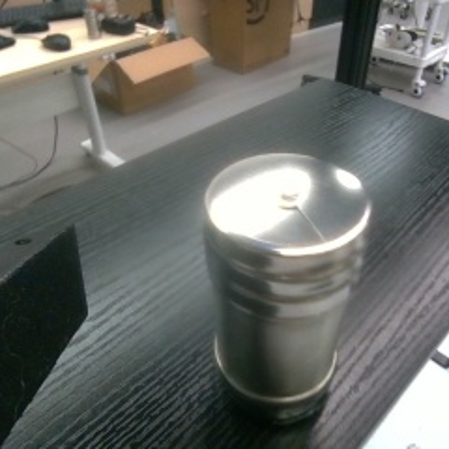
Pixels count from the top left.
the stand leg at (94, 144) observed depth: 174 cm.
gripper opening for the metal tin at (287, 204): 4 cm.
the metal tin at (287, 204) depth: 10 cm.
